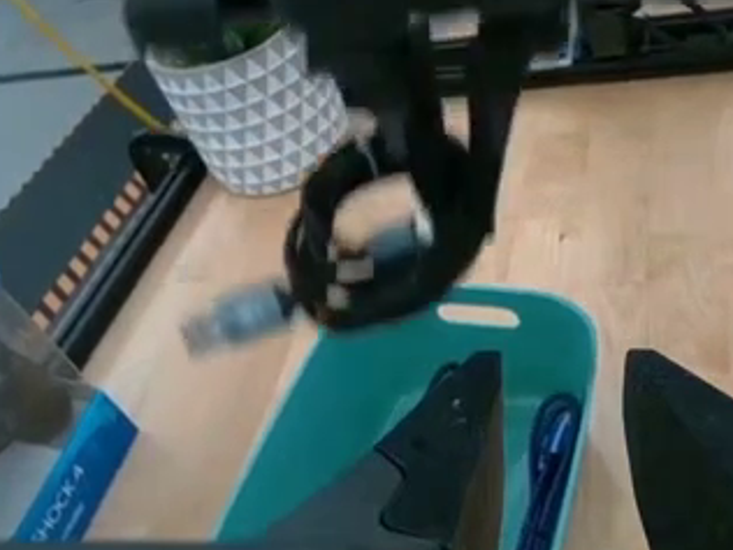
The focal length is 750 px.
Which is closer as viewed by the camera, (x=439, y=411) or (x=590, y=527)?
(x=439, y=411)

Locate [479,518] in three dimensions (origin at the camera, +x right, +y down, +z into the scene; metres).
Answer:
(0.012, 0.026, 0.079)

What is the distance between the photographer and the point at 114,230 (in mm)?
689

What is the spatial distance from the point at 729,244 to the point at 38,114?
3.03m

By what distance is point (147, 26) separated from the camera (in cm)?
23.9

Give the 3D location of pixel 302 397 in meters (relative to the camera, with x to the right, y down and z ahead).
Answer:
(-0.031, 0.064, 0.402)

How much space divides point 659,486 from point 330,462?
1.134 ft

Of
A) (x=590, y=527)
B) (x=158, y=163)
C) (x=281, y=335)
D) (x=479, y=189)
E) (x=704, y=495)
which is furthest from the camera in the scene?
(x=158, y=163)

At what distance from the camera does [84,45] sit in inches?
136.18

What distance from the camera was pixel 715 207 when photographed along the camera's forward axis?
497 mm

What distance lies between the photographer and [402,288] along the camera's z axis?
0.844 feet

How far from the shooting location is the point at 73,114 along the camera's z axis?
2977 millimetres

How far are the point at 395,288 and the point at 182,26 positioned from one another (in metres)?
0.10

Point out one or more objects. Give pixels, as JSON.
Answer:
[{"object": "blue-purple cable", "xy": [548, 476]}, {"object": "round black cable coil", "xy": [346, 261]}]

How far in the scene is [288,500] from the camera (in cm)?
38.6

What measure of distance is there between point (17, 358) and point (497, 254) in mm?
302

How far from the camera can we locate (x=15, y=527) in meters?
0.44

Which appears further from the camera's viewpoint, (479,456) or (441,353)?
(441,353)
